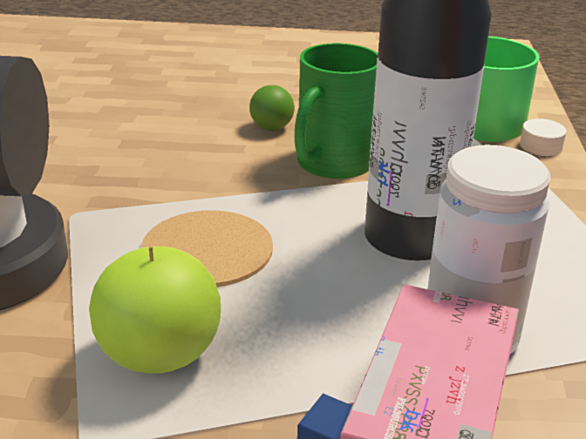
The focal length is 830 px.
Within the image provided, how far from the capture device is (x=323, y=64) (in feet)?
2.485

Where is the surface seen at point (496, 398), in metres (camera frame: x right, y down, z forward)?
(0.102, 0.090, 0.413)

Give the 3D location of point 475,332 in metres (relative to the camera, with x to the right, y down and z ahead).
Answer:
(0.101, 0.063, 0.456)

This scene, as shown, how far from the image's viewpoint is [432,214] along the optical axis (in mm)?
614

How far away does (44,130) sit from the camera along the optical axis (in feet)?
1.946

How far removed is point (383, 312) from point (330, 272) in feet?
0.193

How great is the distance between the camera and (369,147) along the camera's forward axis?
0.743 meters

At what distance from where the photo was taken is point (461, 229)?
1.599 ft

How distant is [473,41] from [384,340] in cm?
22.1

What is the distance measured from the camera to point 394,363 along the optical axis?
1.423ft

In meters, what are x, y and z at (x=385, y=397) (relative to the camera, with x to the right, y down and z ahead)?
(0.046, 0.089, 0.413)

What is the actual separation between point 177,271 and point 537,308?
262 millimetres

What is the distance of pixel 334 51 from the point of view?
2.472 feet

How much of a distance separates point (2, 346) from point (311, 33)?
0.643m

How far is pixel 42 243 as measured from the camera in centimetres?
58.9

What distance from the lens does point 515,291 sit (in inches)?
19.87

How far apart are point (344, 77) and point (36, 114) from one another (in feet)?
0.828

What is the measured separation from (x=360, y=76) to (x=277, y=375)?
0.286 meters
